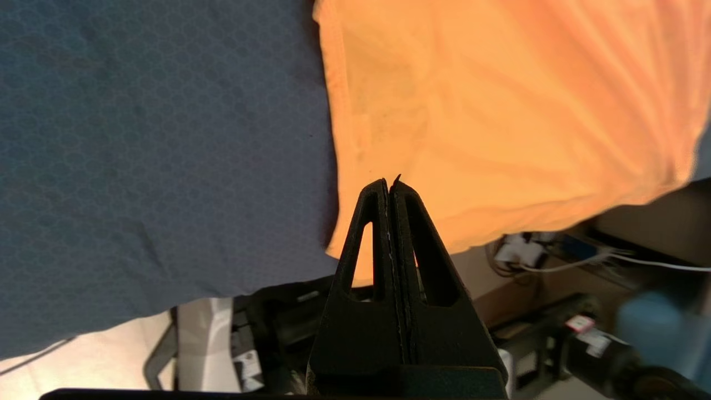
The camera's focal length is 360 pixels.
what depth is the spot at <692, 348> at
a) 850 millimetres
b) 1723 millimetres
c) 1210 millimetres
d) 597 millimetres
c)

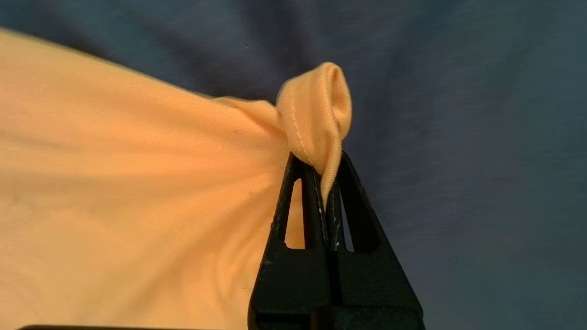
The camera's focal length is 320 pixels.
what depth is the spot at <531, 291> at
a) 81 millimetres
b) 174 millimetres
b)

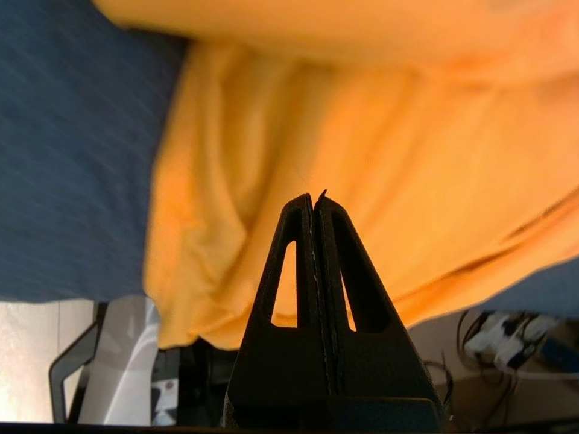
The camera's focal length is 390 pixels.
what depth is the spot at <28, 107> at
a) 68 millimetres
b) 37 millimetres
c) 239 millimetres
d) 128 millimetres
d)

